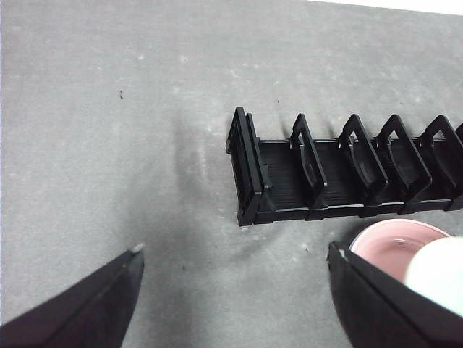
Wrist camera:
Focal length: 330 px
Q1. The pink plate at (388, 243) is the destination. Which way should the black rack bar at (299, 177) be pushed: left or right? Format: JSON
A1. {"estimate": "right"}

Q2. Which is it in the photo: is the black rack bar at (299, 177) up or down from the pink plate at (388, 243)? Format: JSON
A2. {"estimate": "up"}

